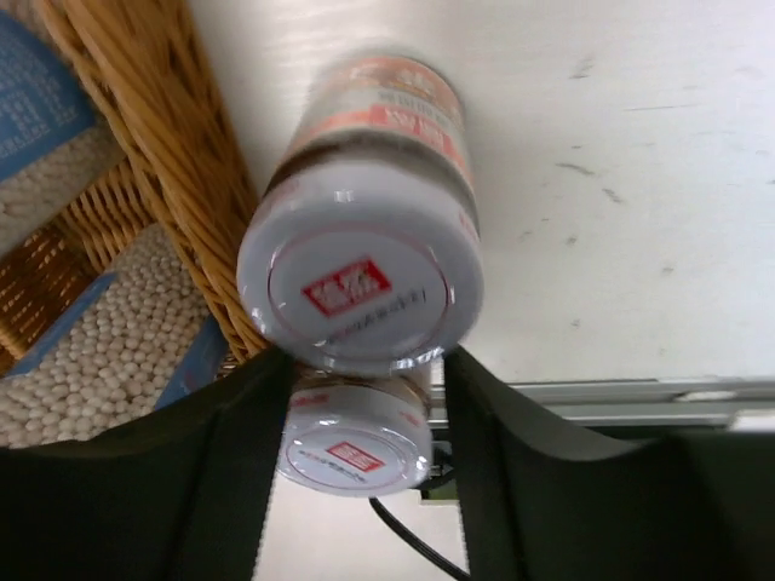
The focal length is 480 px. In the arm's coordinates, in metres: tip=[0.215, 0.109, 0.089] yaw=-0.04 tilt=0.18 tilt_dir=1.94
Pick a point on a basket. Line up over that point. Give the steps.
Basket: at (136, 53)
Spot straight below the gripper: (387, 214)
Error right in the picture ~ -0.059 m
Error up in the picture ~ 0.080 m
Picture right, in the arm's axes = (cos(yaw), sin(yaw)) = (cos(-0.04), sin(-0.04)) = (0.999, -0.040)
Picture up, in the arm's axes = (-sin(yaw), cos(yaw)) = (0.040, 0.999)
Move = error right * picture right + error up * picture up = -0.059 * (0.999, -0.040) + 0.080 * (0.040, 0.999) = (-0.056, 0.082) m
New position = tip + move = (0.215, 0.109) + (-0.056, 0.082) = (0.159, 0.191) m
Length of the move = sqrt((-0.056)**2 + 0.082**2) = 0.099 m
Lined up before the move (within 0.02 m)? 0.099 >= 0.02, so no
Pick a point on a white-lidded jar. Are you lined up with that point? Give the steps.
White-lidded jar: at (359, 269)
Spot straight below the gripper: (387, 214)
Error right in the picture ~ 0.000 m
Error up in the picture ~ 0.044 m (measured in the arm's xy plane; from this camera angle, the point appears below the landing spot)
Picture right, in the arm's axes = (cos(yaw), sin(yaw)) = (cos(-0.04), sin(-0.04)) = (0.999, -0.040)
Picture up, in the arm's axes = (-sin(yaw), cos(yaw)) = (0.040, 0.999)
Move = error right * picture right + error up * picture up = 0.000 * (0.999, -0.040) + 0.044 * (0.040, 0.999) = (0.002, 0.044) m
New position = tip + move = (0.215, 0.109) + (0.002, 0.044) = (0.217, 0.153) m
Length of the move = sqrt(0.002**2 + 0.044**2) = 0.044 m
Lined up (within 0.02 m)? 0.044 >= 0.02, so no
